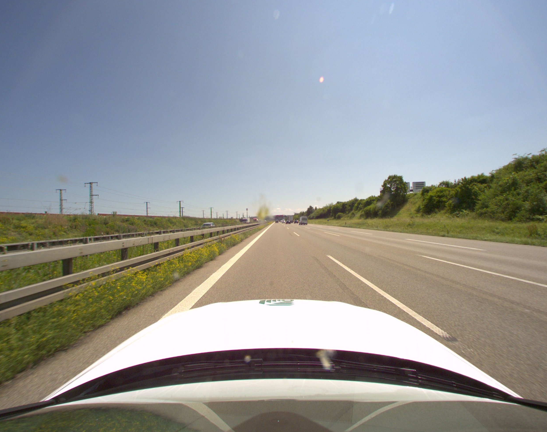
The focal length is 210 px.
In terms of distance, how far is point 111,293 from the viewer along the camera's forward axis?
341 centimetres

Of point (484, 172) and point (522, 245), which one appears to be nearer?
point (522, 245)

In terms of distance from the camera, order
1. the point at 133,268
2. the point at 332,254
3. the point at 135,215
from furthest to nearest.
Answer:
the point at 135,215
the point at 332,254
the point at 133,268

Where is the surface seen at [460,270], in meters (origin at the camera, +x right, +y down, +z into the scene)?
(5.34, 1.55, 6.10)

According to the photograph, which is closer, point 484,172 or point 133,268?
point 133,268

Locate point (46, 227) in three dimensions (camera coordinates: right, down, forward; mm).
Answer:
(-27986, 1354, 26265)

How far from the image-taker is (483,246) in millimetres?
11298

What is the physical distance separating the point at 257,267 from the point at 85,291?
4494 mm

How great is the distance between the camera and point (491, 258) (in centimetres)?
803

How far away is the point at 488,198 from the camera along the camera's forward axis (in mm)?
24566

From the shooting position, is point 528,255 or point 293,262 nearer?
point 293,262

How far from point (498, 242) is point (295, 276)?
15038mm

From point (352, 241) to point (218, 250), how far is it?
984 centimetres

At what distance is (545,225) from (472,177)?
19.4 m

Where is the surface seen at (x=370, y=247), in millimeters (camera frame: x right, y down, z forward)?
(5241, 1684, 11572)

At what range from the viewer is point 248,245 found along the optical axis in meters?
13.3

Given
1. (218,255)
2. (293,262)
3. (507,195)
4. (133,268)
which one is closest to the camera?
(133,268)

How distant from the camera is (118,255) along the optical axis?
6.01 m

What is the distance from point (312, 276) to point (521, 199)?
2541 cm

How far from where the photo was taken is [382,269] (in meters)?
6.42

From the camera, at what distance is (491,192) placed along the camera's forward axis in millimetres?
23445

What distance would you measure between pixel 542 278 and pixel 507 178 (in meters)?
26.6

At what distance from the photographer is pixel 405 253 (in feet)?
30.5
